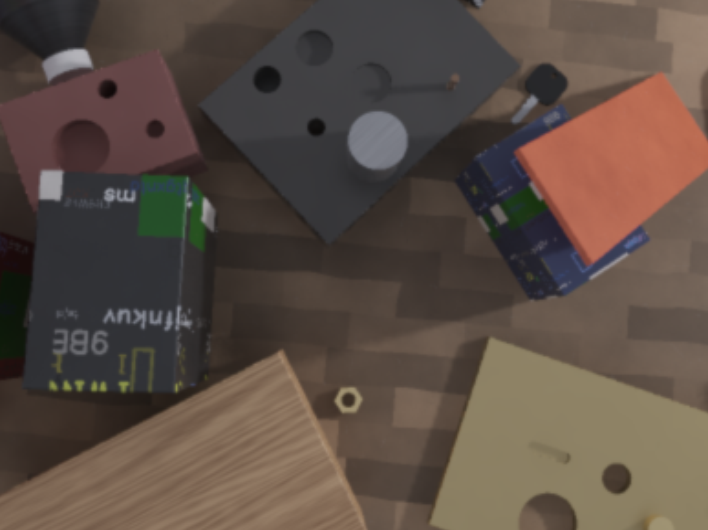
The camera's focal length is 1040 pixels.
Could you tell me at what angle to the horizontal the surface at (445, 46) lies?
0°

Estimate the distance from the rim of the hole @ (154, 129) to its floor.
0.009 m

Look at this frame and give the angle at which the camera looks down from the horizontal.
86°

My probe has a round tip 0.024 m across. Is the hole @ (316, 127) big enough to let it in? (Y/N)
N

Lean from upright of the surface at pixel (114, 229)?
90°

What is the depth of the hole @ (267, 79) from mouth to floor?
0.027 m

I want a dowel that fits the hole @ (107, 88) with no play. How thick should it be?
0.012 m

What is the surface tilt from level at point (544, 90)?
1°

